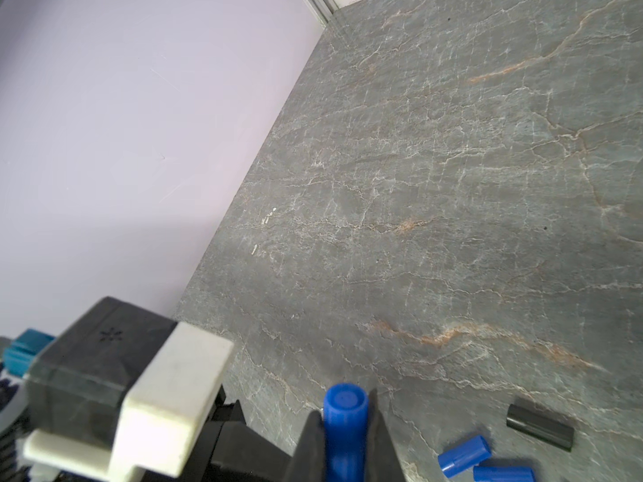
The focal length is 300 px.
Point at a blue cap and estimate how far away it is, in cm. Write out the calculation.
Position in the image: (472, 452)
Endpoints: (440, 468), (487, 444)
Span in the image = √((487 − 440)² + (468 − 444)²) = 53 px
Actual span ≈ 3.5 cm
Depth = focal length × actual span / span in the image = 300 × 3.5 / 53 = 19.8 cm
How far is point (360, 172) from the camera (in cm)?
38.5
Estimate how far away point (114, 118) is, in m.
0.49
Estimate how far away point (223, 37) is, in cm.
54.2
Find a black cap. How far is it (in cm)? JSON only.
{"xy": [531, 423], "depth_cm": 18.5}
